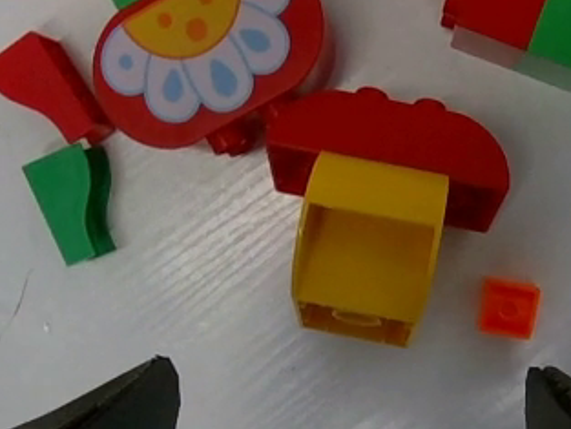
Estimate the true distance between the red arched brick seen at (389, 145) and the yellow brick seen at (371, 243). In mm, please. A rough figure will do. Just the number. 28
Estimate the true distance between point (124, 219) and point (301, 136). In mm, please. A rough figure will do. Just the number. 74
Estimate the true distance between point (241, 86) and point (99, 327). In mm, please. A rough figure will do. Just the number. 94
